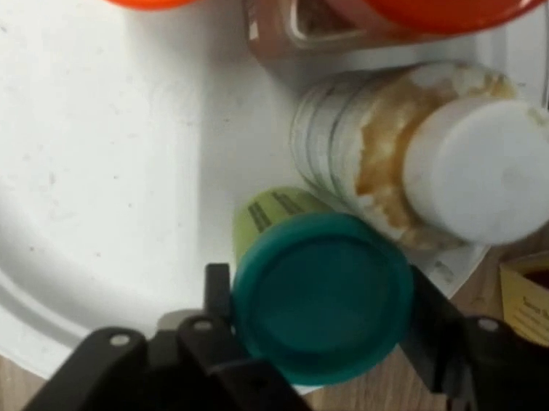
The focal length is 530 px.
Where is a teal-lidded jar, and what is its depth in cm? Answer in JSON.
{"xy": [324, 279], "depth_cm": 14.8}
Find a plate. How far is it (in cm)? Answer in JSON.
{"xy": [62, 123], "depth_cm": 18.1}
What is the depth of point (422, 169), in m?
0.10
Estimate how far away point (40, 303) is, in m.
0.18
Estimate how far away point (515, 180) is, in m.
0.09
